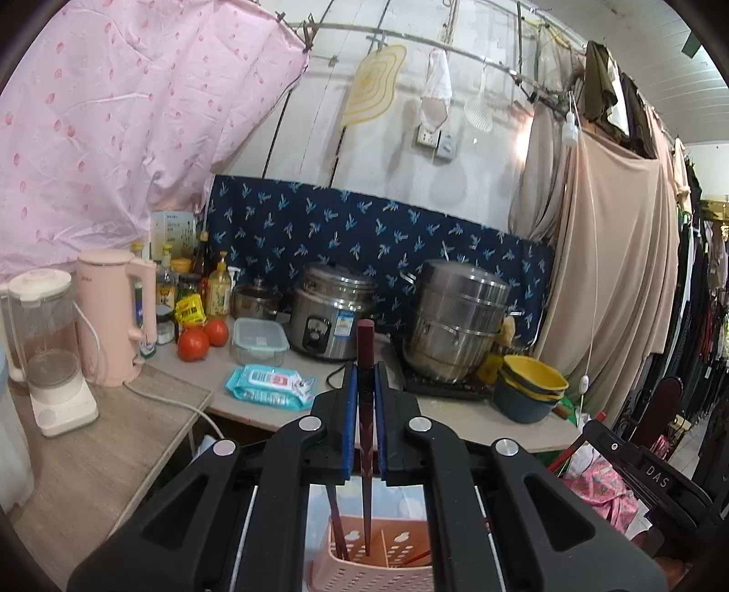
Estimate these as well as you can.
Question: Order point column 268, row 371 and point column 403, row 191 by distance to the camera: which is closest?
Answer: point column 268, row 371

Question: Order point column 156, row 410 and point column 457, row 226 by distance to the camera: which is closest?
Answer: point column 156, row 410

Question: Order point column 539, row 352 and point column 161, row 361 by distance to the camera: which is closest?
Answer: point column 161, row 361

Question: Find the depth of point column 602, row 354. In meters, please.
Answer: 0.935

